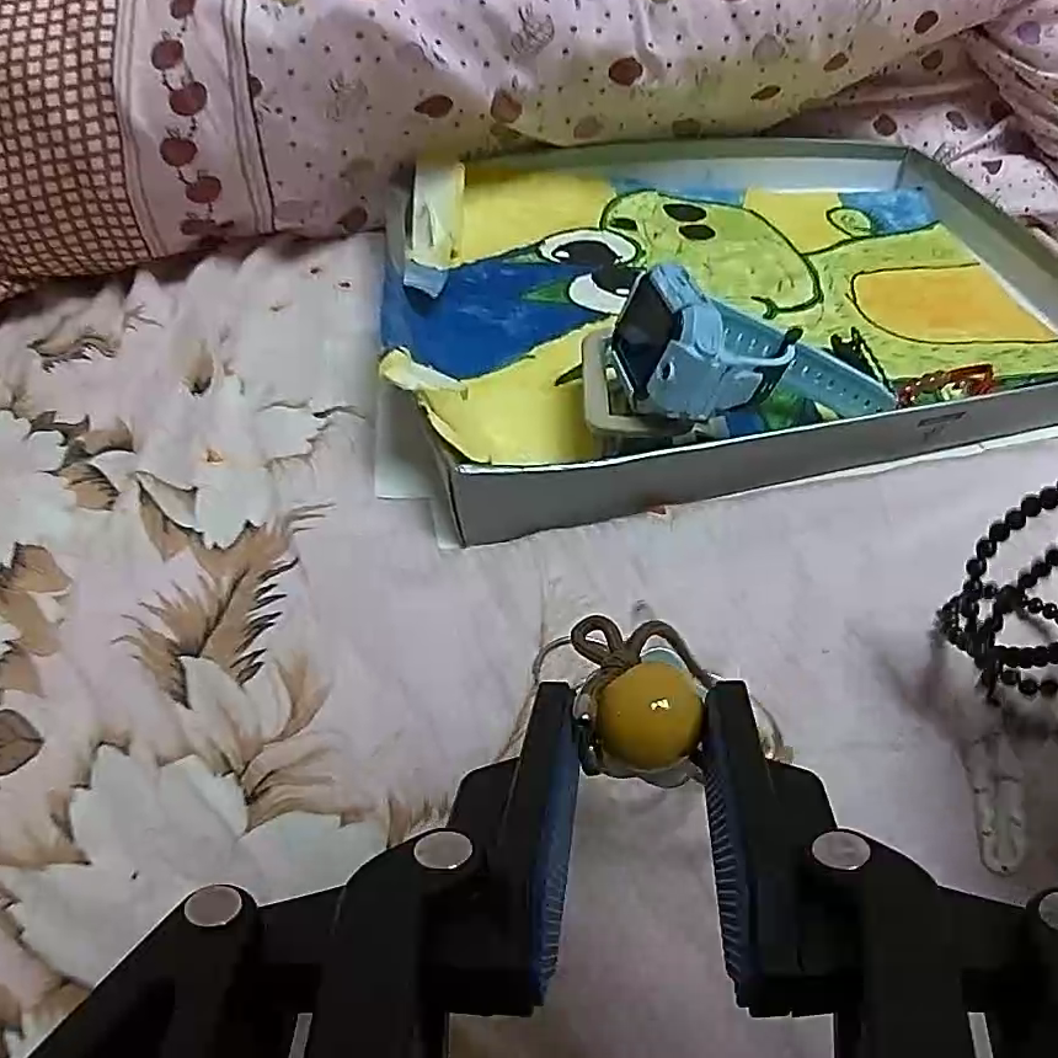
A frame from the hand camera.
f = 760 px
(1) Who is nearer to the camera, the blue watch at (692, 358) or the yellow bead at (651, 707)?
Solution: The yellow bead.
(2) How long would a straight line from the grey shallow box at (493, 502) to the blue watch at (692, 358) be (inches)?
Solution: Just about 3.0 inches.
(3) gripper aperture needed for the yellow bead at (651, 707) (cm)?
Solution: Just about 1.6 centimeters.
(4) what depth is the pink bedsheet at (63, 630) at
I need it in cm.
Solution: Roughly 19.2 centimeters.
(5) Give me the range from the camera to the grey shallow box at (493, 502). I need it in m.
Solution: Roughly 0.233 meters.
